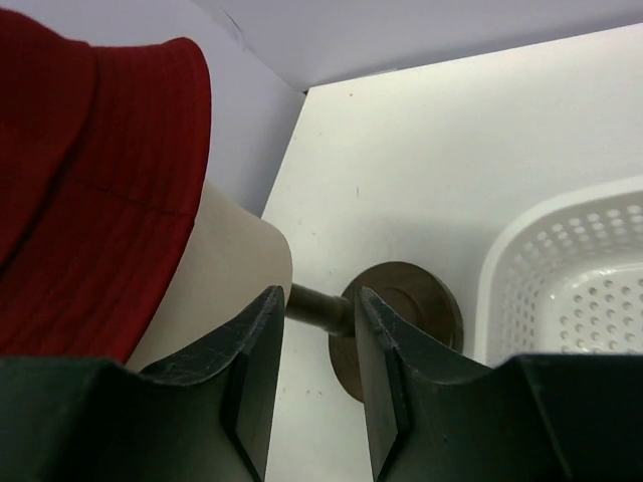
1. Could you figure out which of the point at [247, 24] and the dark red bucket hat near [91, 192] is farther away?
point at [247, 24]
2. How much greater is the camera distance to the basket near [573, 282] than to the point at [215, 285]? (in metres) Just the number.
0.127
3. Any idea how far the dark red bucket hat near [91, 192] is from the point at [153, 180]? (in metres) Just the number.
0.024
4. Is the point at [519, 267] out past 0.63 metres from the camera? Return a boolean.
false
